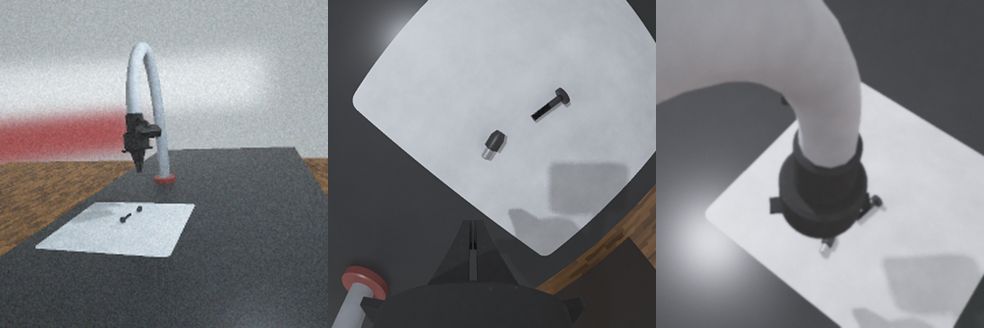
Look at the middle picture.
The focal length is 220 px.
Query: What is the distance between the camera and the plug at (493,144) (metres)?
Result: 0.231 metres.
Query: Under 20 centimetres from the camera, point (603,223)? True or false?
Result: False.
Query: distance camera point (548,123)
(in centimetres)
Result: 24.5 centimetres.
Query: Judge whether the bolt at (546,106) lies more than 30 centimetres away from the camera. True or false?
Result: False.
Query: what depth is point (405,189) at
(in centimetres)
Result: 25.9 centimetres.
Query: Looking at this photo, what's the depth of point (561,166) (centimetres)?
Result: 26.4 centimetres.
